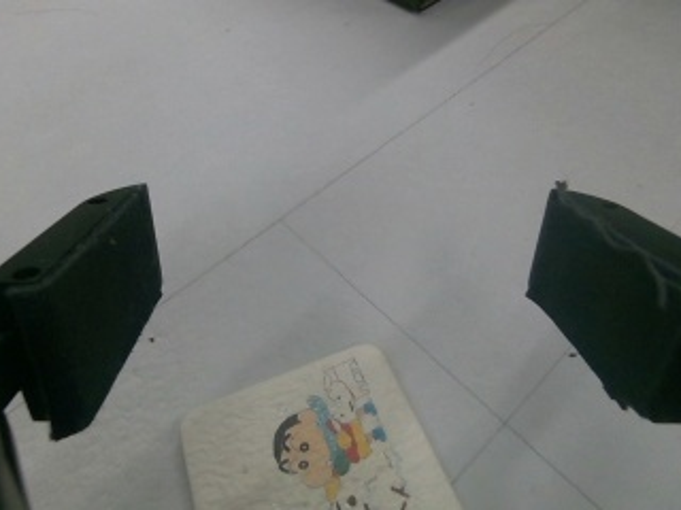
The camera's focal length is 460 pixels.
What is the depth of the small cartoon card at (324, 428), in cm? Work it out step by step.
Actual span ≈ 6.2 cm
Edges: (181, 428), (420, 428)
Span in pixels = 420 − 181 = 239 px
Depth = focal length × actual span ÷ span in pixels = 460 × 6.2 ÷ 239 = 11.9 cm
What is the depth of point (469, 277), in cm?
14.6
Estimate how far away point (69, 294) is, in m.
0.070
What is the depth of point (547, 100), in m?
0.186
